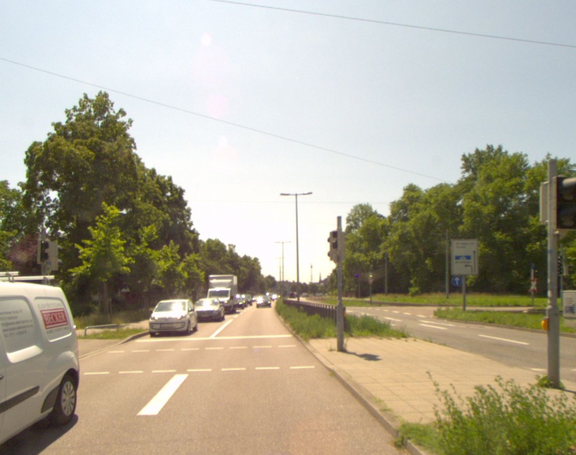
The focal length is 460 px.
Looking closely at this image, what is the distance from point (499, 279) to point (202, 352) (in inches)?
2856

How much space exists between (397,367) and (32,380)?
23.0 feet

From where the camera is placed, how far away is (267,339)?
1609 centimetres

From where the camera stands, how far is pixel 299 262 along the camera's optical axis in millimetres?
33744

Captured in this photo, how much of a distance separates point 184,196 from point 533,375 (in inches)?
2144

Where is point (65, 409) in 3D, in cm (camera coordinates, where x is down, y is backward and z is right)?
(221, -518, -274)

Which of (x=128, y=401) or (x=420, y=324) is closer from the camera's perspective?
(x=128, y=401)

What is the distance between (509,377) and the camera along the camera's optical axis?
854 centimetres

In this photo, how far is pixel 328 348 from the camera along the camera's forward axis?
504 inches

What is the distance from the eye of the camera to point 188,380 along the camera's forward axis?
8.67 m

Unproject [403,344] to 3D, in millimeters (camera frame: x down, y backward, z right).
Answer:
(3405, -13307, 3268)

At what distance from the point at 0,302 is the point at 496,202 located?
83599mm

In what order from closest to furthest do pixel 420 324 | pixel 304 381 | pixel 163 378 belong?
pixel 304 381, pixel 163 378, pixel 420 324

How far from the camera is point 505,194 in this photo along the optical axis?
79.1 m

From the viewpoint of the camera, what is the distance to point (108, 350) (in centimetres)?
1417

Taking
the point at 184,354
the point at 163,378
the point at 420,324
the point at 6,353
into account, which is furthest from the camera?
the point at 420,324

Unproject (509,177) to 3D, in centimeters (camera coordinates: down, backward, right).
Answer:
(-759, -8235, 3609)

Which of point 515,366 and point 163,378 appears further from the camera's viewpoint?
point 515,366

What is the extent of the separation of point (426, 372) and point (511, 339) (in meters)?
9.40

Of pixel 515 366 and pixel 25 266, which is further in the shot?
pixel 25 266

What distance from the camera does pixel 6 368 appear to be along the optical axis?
4016 mm

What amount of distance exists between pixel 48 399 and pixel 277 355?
7733 mm

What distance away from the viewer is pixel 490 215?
81.8 m
